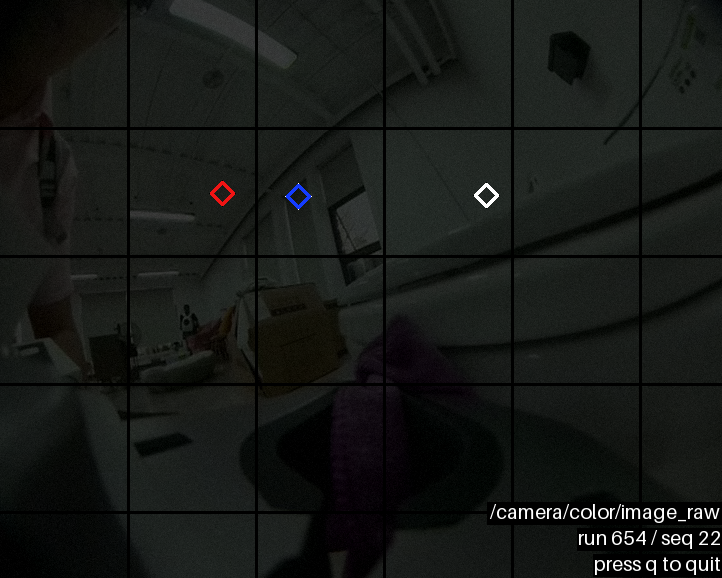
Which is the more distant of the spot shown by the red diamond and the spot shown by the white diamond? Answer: spot shown by the red diamond
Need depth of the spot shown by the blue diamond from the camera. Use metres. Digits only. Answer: 2.98
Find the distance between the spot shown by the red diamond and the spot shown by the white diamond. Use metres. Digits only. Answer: 3.97
